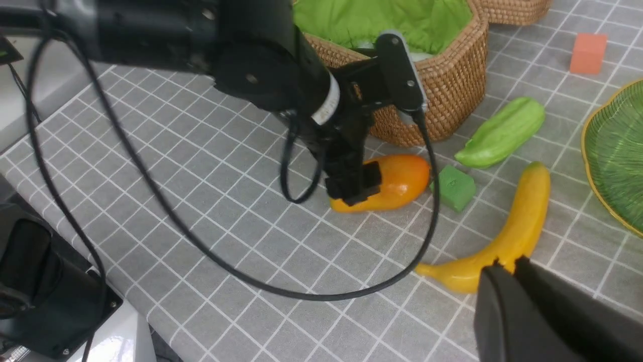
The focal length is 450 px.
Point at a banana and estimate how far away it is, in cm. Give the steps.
Position in the image: (519, 226)
Endpoints: (445, 287), (550, 192)
Apparent size = sqrt((550 - 445)^2 + (287 - 192)^2) = 142 px
Real size ≈ 15.2 cm
Distance = focal length * real size / apparent size = 450 * 15.2 / 142 = 48.2 cm
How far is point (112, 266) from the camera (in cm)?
60.9
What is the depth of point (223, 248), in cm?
58.1
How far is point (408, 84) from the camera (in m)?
0.388
